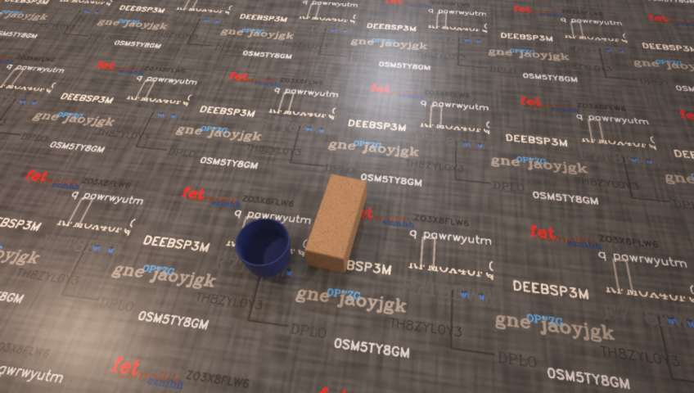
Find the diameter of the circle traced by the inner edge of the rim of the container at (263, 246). 4.1 cm
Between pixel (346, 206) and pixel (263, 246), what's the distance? 7.8 cm
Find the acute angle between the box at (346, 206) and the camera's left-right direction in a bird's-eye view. 75 degrees
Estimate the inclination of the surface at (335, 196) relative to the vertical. 90 degrees
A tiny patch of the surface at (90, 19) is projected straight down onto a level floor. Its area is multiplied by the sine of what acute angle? 90 degrees
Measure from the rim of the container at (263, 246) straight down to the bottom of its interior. 2.2 cm
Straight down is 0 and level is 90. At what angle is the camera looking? 34 degrees
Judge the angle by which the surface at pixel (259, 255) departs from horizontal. 0 degrees
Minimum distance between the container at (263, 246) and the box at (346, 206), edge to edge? 1.4 cm
